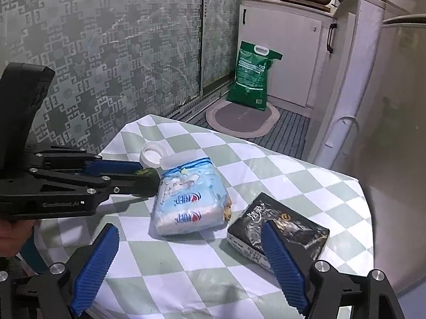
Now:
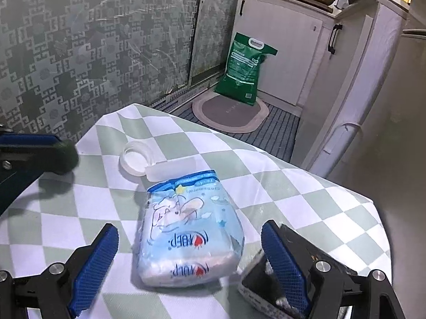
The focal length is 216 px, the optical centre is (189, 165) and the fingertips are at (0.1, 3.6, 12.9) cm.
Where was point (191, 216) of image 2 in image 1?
[190, 185]
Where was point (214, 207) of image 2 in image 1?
[206, 178]
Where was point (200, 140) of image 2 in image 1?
[201, 138]
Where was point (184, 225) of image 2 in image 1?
[185, 190]
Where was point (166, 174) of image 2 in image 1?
[174, 162]
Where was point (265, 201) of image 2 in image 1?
[252, 180]
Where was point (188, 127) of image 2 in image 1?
[192, 130]
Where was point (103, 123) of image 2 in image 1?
[126, 129]
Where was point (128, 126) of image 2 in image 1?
[145, 131]
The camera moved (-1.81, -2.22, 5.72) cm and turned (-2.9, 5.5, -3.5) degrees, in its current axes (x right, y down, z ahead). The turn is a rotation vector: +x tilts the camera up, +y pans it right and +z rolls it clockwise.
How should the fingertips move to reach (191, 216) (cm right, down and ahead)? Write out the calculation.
Same point in image 1: (190, 185)
Lens distortion: small
With the camera's turn undone = (190, 185) rotated by (2.9, -5.5, 3.5) degrees = (168, 173)
Disparity in y = 173 - 216 = -43 px
Pixels from centre = 173 - 165 = 8 px
Depth = (focal length * move down - pixels from centre * move ahead) / disparity = (216 * (-2.22) - 8 * 5.72) / (-43) = (-479.52 - 45.76) / (-43) = -525.28 / (-43) = 12.2 cm
Right of the camera = (x - centre x) * depth / focal length = (191 - 189) * 12.2 / 216 = 0.1 cm
Down from the camera = (y - centre y) * depth / focal length = (216 - 165) * 12.2 / 216 = 2.9 cm
From the fingertips = (right, down, depth) - fingertips = (0.1, 2.9, 12.2) - (0.1, 3.6, 12.9) = (0.0, -0.7, -0.7) cm
Between the fingers? yes
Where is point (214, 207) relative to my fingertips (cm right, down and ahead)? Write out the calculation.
Same point in image 1: (206, 178)
Lens distortion: small
With the camera's turn undone = (206, 178) rotated by (2.9, -5.5, 3.5) degrees = (185, 167)
Disparity in y = 167 - 207 = -40 px
Pixels from centre = 167 - 165 = 2 px
Depth = (focal length * move down - pixels from centre * move ahead) / disparity = (216 * (-2.22) - 2 * 5.72) / (-40) = (-479.52 - 11.44) / (-40) = -490.96 / (-40) = 12.3 cm
Right of the camera = (x - centre x) * depth / focal length = (214 - 189) * 12.3 / 216 = 1.4 cm
Down from the camera = (y - centre y) * depth / focal length = (207 - 165) * 12.3 / 216 = 2.4 cm
From the fingertips = (right, down, depth) - fingertips = (1.4, 2.4, 12.3) - (0.1, 3.6, 12.9) = (1.3, -1.2, -0.6) cm
Between the fingers? maybe
